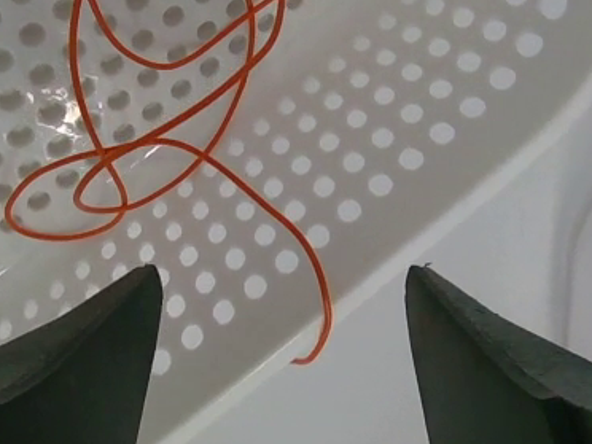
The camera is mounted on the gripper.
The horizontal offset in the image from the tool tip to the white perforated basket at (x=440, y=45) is 57 millimetres to the right.
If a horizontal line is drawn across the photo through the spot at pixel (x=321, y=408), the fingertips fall above it.
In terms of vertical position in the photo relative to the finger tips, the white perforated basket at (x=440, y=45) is further up.
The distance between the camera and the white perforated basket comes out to 193 millimetres.
